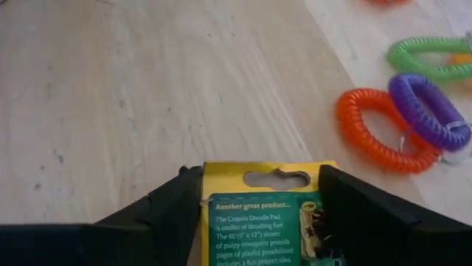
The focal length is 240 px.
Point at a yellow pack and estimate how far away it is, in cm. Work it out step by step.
Position in the image: (261, 221)
Edges: (201, 214), (323, 213)
Span in pixels = sqrt((323 - 201)**2 + (214 - 213)**2) = 122 px
True span ~ 4.7 cm
Depth = focal length * true span / span in pixels = 240 * 4.7 / 122 = 9.2 cm
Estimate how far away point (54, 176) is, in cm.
9.0
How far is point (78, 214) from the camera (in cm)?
8.8
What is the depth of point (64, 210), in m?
0.09
